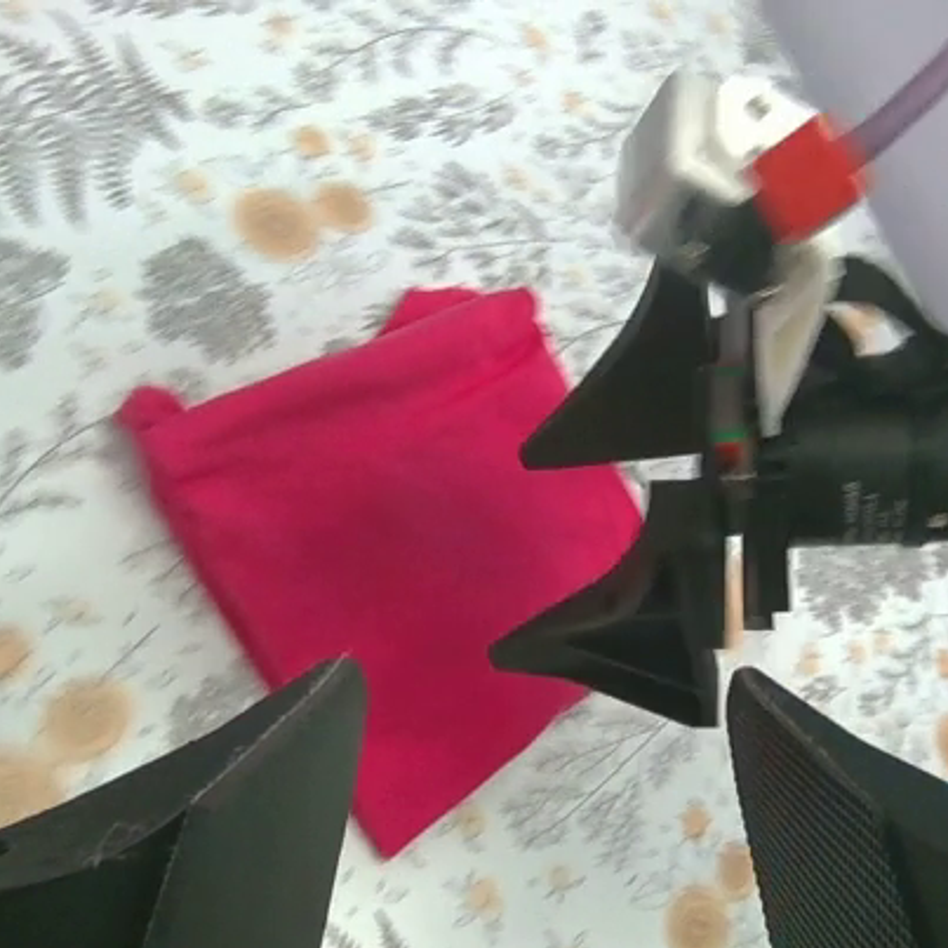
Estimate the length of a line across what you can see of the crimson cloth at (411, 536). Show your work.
Physical span: about 20.0 cm
Edge pixels: (323, 357), (518, 752)
Apparent span = sqrt((518 - 323)^2 + (752 - 357)^2) = 441 px
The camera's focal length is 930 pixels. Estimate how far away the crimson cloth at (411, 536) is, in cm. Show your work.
Depth = focal length * physical span / apparent span = 930 * 20.0 / 441 = 42.2 cm
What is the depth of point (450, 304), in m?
0.486
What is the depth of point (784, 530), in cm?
24.7
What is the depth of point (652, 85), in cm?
63.8
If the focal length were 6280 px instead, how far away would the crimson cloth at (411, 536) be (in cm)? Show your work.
Depth = focal length * physical span / apparent span = 6280 * 20.0 / 441 = 284.8 cm
